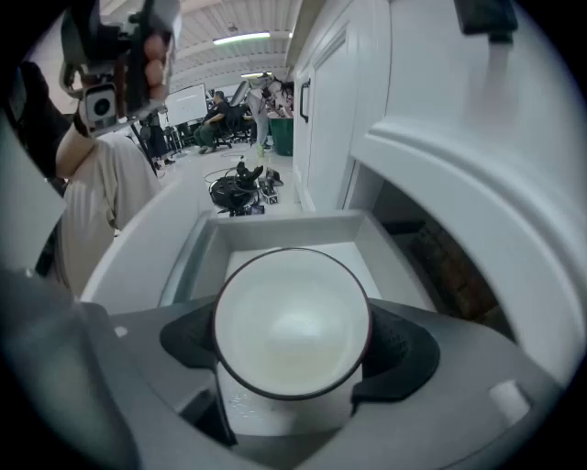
From this vantage point, how far off is the point at (259, 244)?
1. 316 millimeters
2. 199 millimeters
3. 125 millimeters
4. 79 millimeters
2
Which is nearest the camera out of the point at (220, 225) and the point at (341, 234)?
1. the point at (220, 225)
2. the point at (341, 234)
1
Find the distance between the point at (283, 284) and the camera.
1. 115 millimeters
2. 74 millimeters
2
Please report how much more distance separates the camera from the point at (339, 241) than from the point at (260, 291).
1. 78 millimeters
2. 141 millimeters
2
Guess how far the point at (333, 291) is from the lens.
1. 70 millimeters
2. 47 millimeters
3. 103 millimeters
1
If you stretched a string from the point at (341, 234) straight to the point at (339, 241), how long would it be (mm)?
14 millimeters
Can you estimate how far the point at (283, 284) is from the point at (333, 291) (mm)?
27 millimeters
